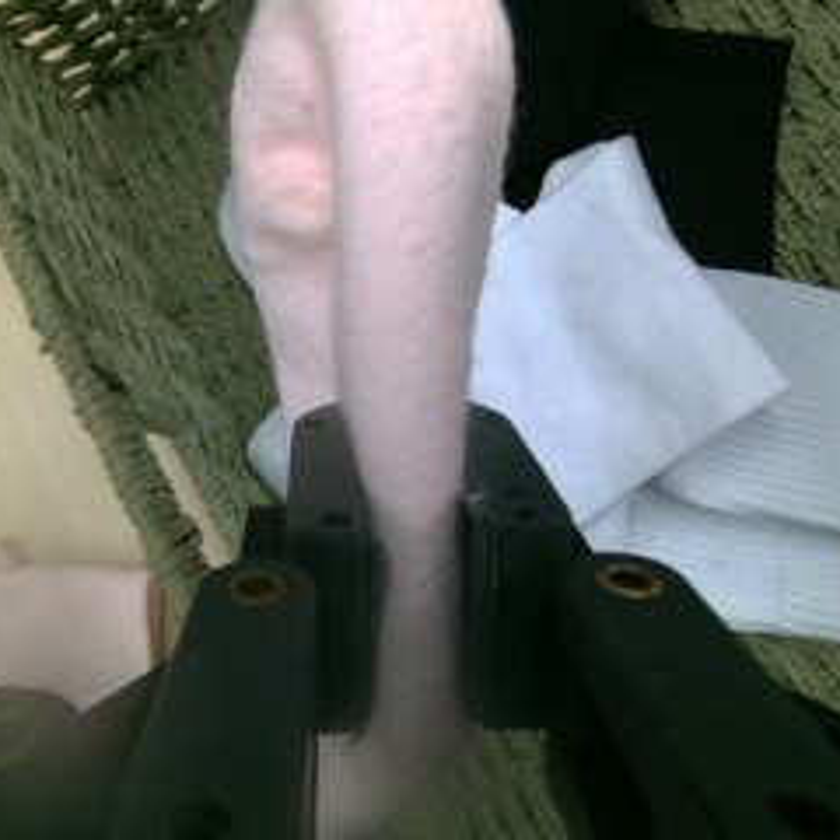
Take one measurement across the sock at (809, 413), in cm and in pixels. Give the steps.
Physical size ≈ 6.7 cm
Endpoints: (788, 519), (833, 293)
Size in pixels = √((833 - 788)² + (519 - 293)²) = 230 px
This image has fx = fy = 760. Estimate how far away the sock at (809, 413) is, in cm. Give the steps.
Distance = focal length × physical size / size in pixels = 760 × 6.7 / 230 = 22.1 cm
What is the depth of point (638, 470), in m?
0.202
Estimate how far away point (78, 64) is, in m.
0.258
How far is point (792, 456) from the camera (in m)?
0.206
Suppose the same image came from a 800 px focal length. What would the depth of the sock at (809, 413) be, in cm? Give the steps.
Distance = focal length × physical size / size in pixels = 800 × 6.7 / 230 = 23.3 cm
